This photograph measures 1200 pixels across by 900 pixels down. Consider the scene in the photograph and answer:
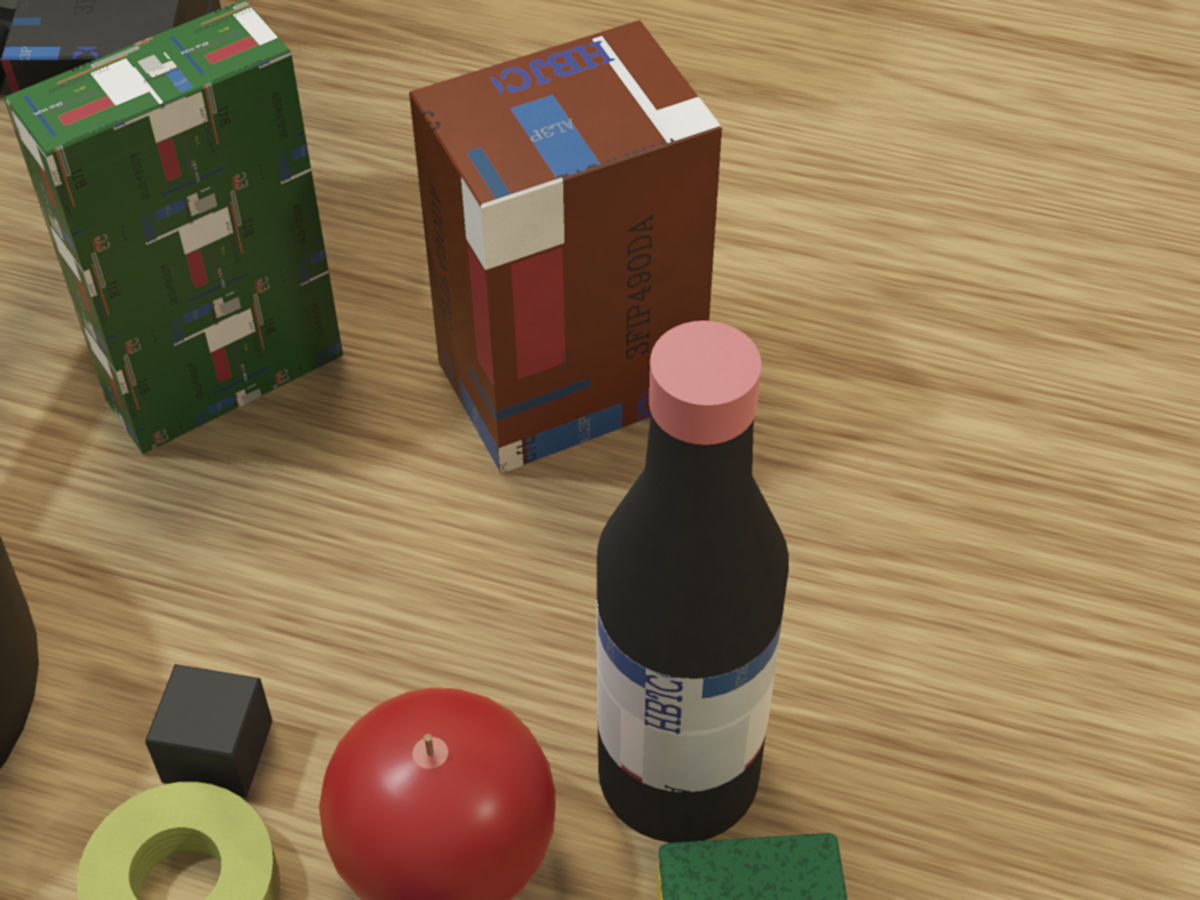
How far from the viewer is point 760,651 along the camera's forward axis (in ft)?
1.884

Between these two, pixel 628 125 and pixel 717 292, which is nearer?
pixel 628 125

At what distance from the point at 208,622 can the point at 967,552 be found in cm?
30.3

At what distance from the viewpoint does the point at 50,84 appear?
65.7 cm

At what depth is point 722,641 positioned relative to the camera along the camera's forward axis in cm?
55.5

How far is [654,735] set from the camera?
1.977 feet

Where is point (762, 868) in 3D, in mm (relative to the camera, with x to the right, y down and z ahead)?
(54, 140, 613)

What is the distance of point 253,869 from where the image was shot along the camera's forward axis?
63.5 centimetres

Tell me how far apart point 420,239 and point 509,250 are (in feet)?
0.629

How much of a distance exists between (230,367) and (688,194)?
0.697 ft

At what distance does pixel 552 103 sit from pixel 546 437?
149 millimetres

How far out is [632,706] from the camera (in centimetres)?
59.6

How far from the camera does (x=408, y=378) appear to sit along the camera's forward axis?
79.6cm

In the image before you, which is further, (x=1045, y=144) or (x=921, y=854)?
(x=1045, y=144)

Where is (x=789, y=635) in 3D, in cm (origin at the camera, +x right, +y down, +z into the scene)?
(7.4, 7.2, 71.5)

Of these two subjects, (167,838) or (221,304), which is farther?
(221,304)

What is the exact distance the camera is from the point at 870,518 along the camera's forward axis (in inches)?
29.50
